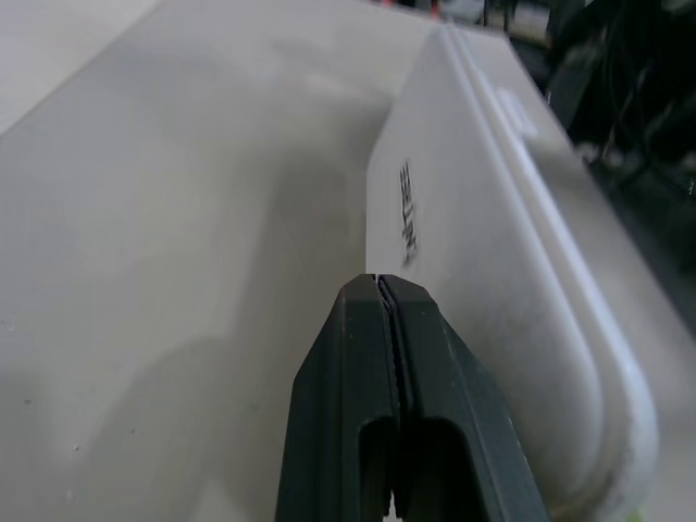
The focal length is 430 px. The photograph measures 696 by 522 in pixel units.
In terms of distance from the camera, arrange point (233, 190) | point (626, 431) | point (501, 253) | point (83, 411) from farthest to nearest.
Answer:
point (233, 190) → point (83, 411) → point (501, 253) → point (626, 431)

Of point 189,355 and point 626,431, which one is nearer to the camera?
point 626,431

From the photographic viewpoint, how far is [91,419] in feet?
0.427

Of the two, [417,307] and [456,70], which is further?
[456,70]

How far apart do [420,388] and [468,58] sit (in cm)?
12.8

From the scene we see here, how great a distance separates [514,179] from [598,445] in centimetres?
5.8

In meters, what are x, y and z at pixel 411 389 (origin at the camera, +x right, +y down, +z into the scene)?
(0.009, 0.018, 0.062)

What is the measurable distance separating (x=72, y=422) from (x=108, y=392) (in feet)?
0.041

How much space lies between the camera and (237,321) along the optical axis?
0.164 m

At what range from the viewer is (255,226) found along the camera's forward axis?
0.200 meters

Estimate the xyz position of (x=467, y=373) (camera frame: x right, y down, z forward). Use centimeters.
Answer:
(1.9, 1.8, 6.9)

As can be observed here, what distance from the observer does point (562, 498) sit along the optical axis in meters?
0.066

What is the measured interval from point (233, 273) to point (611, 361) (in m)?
0.143

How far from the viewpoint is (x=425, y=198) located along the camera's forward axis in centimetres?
13.3

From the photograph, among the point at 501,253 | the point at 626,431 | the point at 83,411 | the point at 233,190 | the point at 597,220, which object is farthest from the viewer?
the point at 597,220

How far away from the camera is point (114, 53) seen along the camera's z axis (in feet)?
0.911

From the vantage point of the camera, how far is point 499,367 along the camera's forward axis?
0.271ft

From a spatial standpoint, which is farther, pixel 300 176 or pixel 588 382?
pixel 300 176

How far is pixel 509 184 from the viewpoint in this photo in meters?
0.098

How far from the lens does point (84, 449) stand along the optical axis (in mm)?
124

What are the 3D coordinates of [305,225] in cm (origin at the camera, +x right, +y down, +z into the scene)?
(-2.0, -1.8, 20.8)

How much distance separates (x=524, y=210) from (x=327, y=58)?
0.304 m

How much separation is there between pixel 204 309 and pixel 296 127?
147 mm
